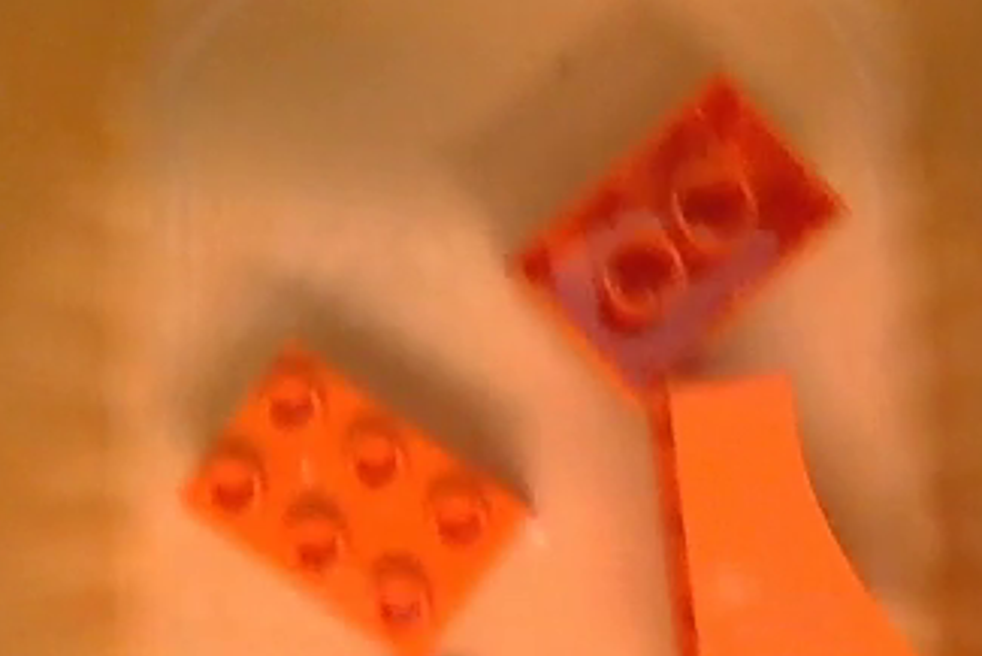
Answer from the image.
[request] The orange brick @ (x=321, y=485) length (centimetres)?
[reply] I'd put the orange brick @ (x=321, y=485) at 4.6 cm.
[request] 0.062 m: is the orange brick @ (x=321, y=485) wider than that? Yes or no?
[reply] No.
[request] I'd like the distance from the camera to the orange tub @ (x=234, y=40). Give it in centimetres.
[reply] Estimated at 20.3 cm.
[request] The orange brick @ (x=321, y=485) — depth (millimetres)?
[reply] Its depth is about 188 mm.
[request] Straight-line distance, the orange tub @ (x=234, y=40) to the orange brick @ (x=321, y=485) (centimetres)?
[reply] About 8.0 cm.
